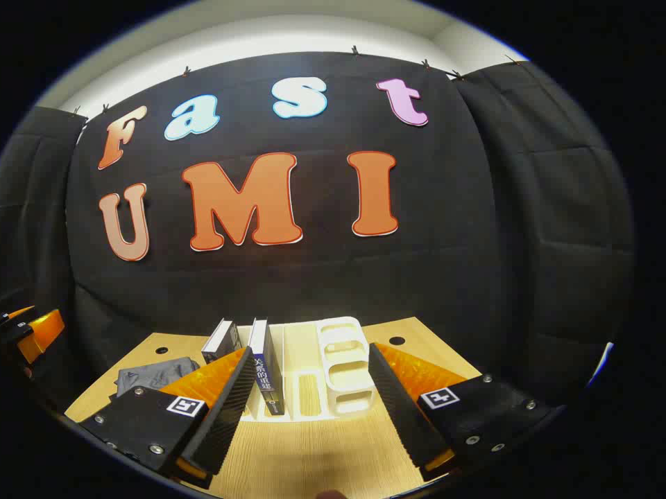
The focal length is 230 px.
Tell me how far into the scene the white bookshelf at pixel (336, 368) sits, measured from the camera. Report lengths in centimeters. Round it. That's 39 cm.
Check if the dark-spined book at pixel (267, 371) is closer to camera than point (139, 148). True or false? true
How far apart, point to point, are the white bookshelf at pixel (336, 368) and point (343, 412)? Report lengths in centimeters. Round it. Straight line: 12 cm.
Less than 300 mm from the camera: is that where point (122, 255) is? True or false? false
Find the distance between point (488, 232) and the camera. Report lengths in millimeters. That's 775 mm.
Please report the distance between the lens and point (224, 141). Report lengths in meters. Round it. Estimated at 0.54 m.
